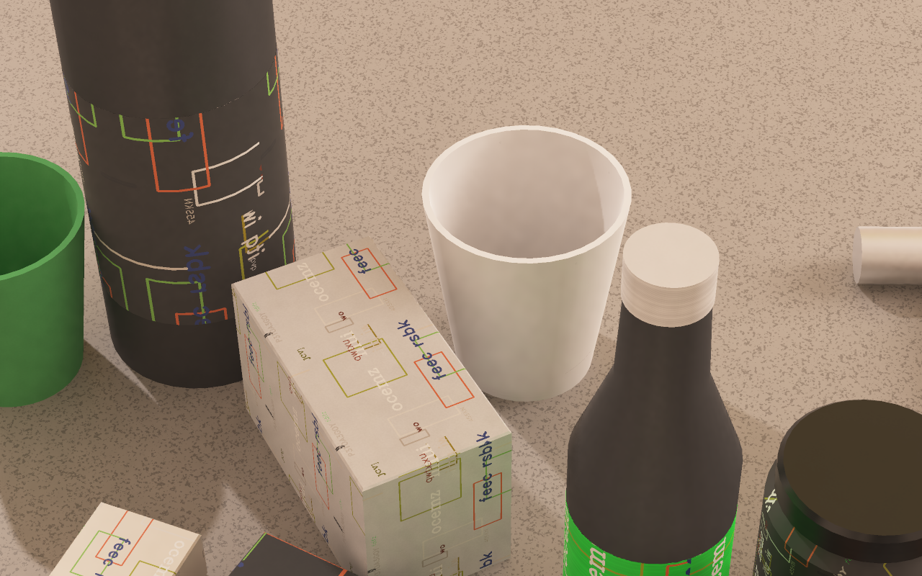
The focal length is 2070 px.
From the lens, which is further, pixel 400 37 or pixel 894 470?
pixel 400 37

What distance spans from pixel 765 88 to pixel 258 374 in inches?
13.69

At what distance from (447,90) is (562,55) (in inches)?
2.65

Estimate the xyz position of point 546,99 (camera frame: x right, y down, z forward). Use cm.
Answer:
(4.4, -9.8, 106.9)

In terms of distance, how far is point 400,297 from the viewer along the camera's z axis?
0.852 meters

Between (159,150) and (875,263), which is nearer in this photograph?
(159,150)

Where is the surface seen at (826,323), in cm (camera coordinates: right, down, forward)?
(16.8, 1.6, 94.9)

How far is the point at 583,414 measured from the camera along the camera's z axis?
70.5 centimetres

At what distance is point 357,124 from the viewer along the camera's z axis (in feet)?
3.465

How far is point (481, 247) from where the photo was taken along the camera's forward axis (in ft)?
3.050

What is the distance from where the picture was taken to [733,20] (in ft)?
3.664

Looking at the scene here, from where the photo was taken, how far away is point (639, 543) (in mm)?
697

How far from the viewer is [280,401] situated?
849mm

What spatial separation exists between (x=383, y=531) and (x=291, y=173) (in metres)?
0.281

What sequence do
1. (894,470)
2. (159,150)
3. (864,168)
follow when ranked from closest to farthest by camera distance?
1. (894,470)
2. (159,150)
3. (864,168)

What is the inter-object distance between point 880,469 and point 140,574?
0.952 feet

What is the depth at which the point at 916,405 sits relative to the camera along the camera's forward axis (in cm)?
91.1

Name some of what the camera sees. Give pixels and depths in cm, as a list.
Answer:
- cup (526, 214): 92.7 cm
